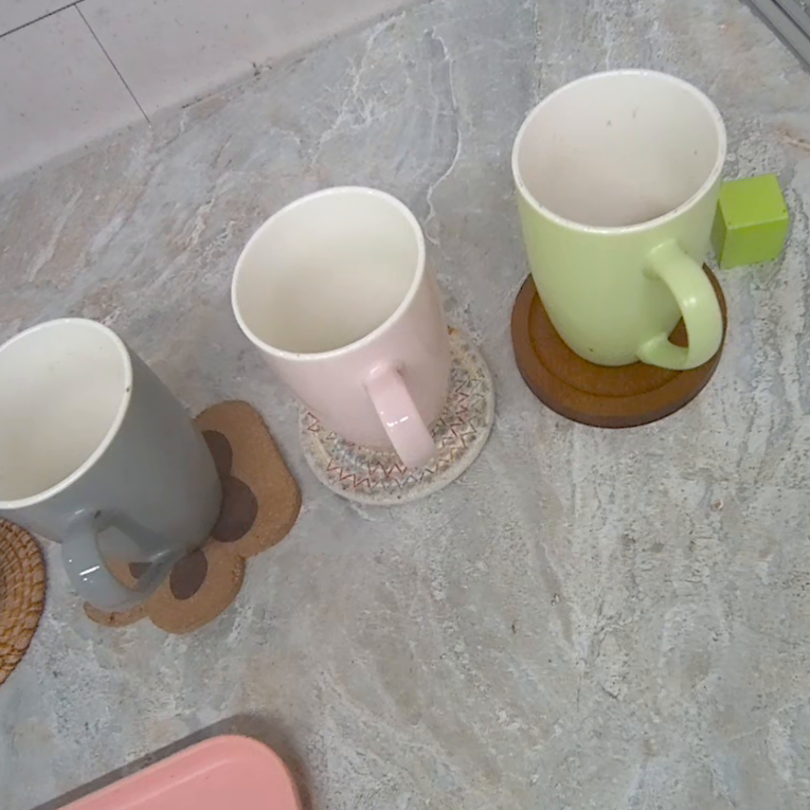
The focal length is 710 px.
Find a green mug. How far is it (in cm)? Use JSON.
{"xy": [621, 147], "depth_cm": 31.9}
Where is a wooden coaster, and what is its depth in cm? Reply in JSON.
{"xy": [592, 394], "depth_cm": 35.4}
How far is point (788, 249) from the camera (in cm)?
37.9
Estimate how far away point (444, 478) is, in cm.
35.7
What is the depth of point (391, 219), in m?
0.299
